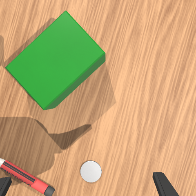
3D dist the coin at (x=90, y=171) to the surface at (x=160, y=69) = 139 millimeters
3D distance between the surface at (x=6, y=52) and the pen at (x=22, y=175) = 140 millimeters
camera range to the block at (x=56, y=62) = 168 millimeters
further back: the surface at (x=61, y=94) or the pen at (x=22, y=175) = the pen at (x=22, y=175)
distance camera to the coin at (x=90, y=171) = 205 millimeters
